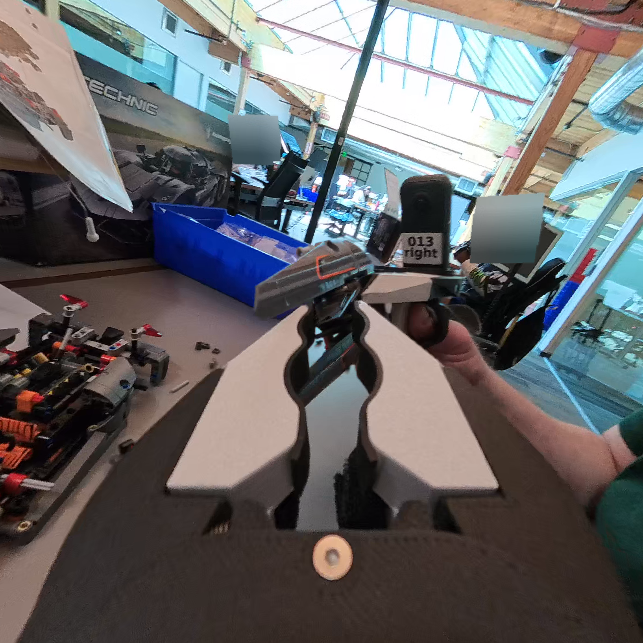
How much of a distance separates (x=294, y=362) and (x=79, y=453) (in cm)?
21.6

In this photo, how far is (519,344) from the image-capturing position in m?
1.943

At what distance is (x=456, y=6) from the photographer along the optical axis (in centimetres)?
337.0

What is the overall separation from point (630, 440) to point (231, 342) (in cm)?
48.7

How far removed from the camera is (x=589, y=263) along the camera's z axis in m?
4.126

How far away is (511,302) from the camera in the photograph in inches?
72.58

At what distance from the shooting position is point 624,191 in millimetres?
3873

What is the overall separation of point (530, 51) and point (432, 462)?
17.560ft

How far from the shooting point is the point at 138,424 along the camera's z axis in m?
0.274

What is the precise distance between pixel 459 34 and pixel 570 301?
3792 millimetres

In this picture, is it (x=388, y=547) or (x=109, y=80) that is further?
(x=109, y=80)

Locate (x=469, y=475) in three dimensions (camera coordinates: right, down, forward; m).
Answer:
(0.030, 0.032, 0.062)

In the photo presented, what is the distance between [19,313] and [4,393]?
192 millimetres

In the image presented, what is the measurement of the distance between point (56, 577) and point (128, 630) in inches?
0.73

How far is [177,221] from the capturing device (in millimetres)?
553

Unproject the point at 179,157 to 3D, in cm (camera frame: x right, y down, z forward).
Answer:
(-25.1, -28.6, 59.1)

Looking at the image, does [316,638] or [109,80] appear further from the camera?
[109,80]

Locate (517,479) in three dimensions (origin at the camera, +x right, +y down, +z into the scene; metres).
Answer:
(0.040, 0.032, 0.061)

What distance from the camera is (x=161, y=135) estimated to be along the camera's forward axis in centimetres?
54.8

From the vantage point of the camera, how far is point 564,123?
16.216 feet
